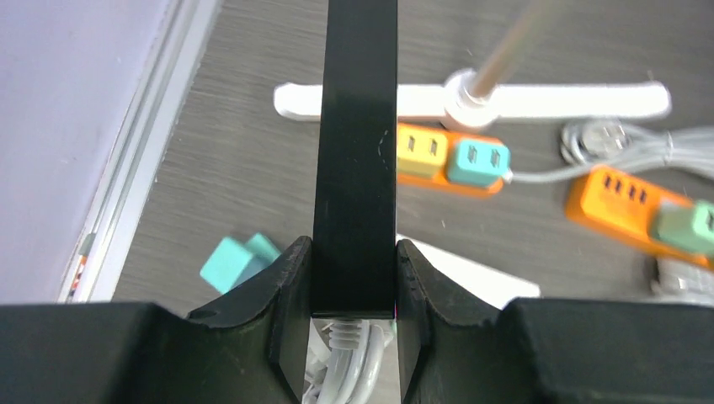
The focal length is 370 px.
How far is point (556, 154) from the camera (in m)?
0.358
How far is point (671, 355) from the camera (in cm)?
3.2
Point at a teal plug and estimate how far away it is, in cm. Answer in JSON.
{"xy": [479, 162], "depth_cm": 28.2}
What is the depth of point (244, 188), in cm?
36.7
